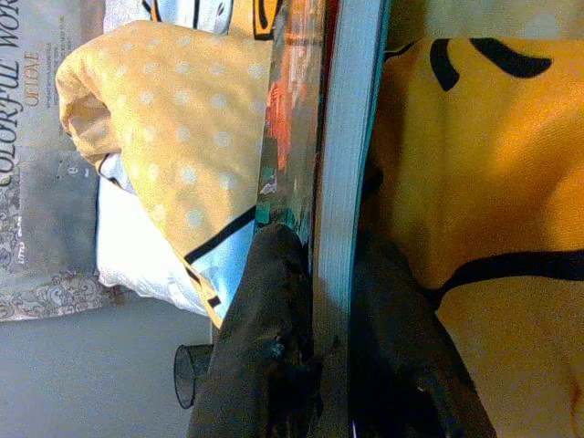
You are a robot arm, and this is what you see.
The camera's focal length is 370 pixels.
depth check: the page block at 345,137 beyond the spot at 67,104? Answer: No.
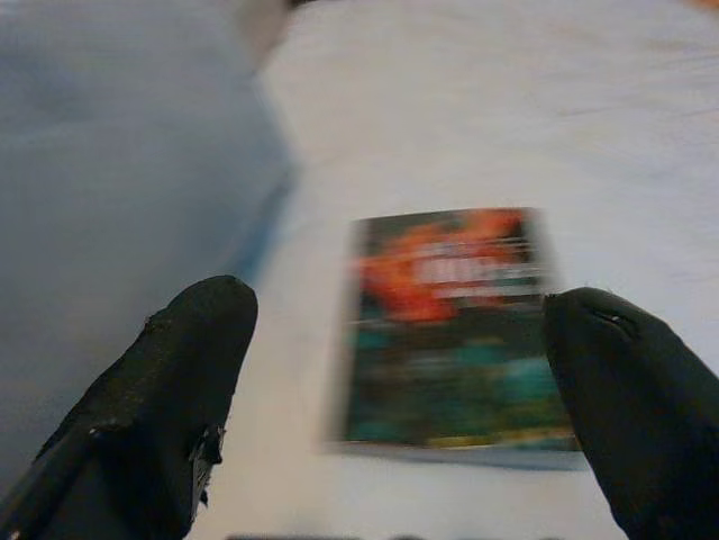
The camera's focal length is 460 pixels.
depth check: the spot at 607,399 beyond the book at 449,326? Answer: No.
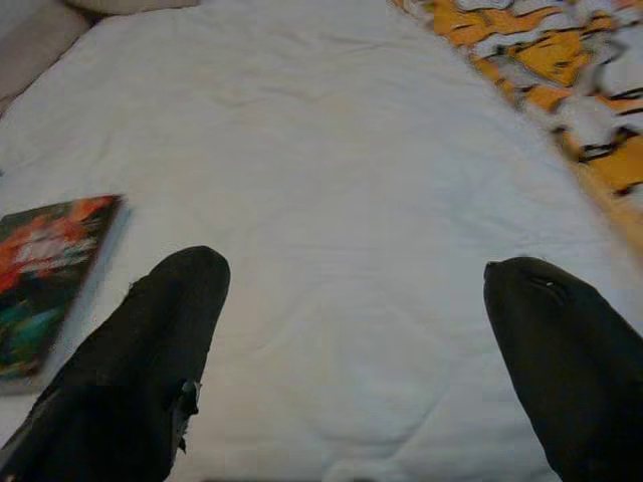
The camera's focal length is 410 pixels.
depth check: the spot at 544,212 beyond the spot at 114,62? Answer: No.
